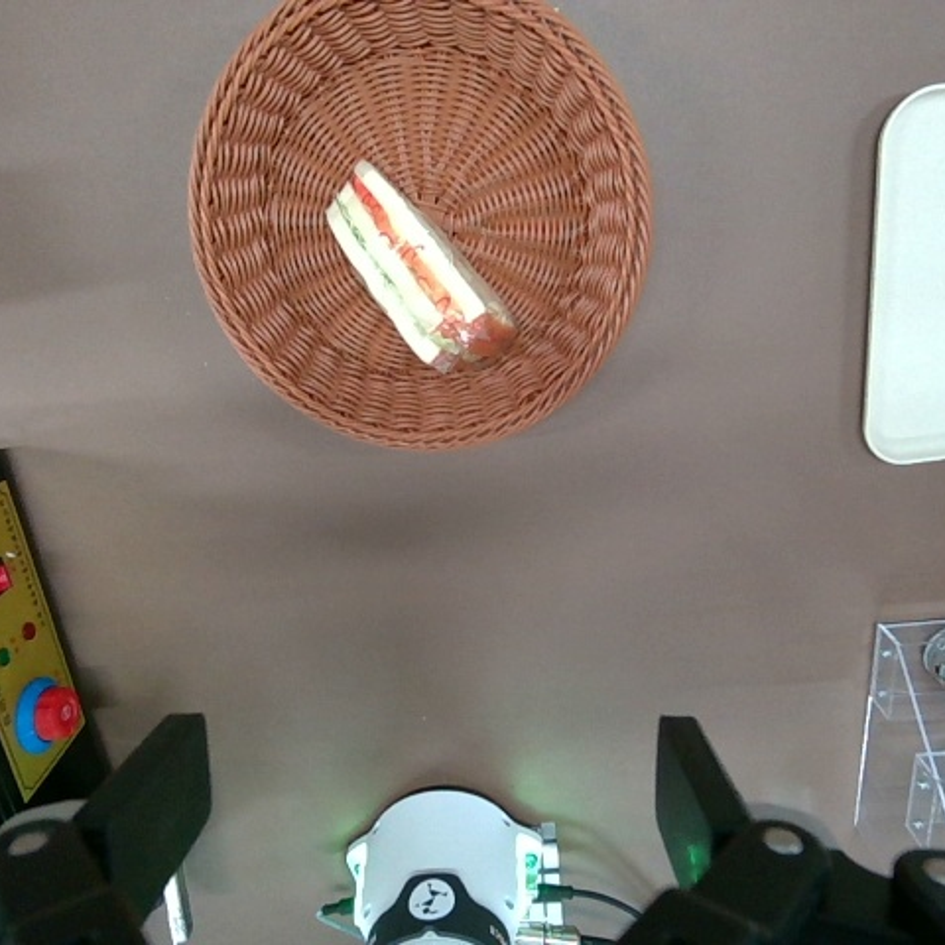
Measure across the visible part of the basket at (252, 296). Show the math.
True size ≈ 29.2 cm
Edge pixels: (189, 224), (650, 224)
Apparent size = 650 − 189 = 461 px
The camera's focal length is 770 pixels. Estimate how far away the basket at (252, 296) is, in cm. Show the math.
Distance = focal length × true size / apparent size = 770 × 29.2 / 461 = 48.8 cm
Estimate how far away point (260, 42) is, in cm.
44.5
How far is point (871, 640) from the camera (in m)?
0.660
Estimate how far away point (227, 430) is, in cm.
58.8
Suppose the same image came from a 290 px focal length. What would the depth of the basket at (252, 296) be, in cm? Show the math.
Distance = focal length × true size / apparent size = 290 × 29.2 / 461 = 18.4 cm
